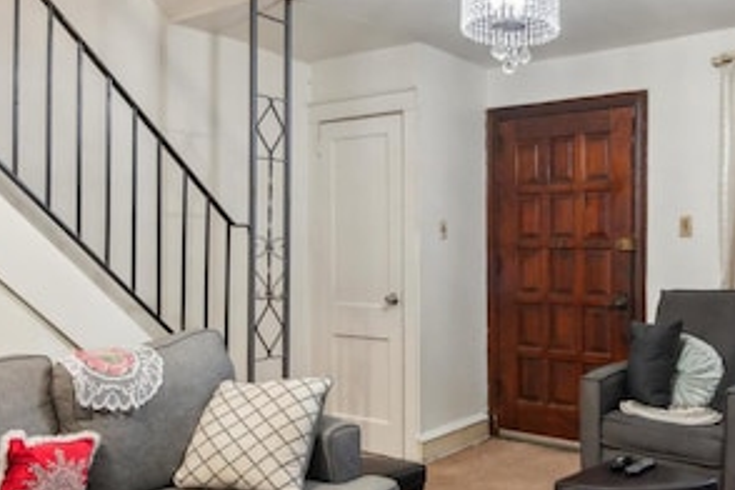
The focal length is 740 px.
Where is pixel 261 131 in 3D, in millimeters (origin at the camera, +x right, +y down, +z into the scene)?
(-595, -673, 4526)

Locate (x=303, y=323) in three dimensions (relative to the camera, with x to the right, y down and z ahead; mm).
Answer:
(-374, 501, 4856)

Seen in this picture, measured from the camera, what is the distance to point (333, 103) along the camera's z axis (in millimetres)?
4709

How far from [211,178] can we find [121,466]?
7.10ft

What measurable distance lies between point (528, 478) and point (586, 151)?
195 cm

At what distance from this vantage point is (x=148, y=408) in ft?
8.53

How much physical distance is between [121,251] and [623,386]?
2.60 metres

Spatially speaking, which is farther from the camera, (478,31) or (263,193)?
(263,193)

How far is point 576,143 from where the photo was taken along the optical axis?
4423 millimetres

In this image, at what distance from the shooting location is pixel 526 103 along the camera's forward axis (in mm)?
4636

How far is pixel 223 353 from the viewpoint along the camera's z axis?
2.92 m

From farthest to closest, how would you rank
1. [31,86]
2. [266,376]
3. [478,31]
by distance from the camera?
[266,376] > [31,86] > [478,31]

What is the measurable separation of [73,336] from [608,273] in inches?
112

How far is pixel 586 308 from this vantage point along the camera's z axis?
14.3 ft

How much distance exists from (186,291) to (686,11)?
9.76 ft

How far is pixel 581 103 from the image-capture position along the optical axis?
4401 millimetres

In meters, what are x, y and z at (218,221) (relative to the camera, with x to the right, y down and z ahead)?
(-0.79, -0.13, 4.28)

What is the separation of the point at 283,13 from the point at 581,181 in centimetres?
197

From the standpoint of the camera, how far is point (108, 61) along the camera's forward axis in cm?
397

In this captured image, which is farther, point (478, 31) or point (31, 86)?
point (31, 86)

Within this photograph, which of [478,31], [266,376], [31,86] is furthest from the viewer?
[266,376]

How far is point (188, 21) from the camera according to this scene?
416 cm
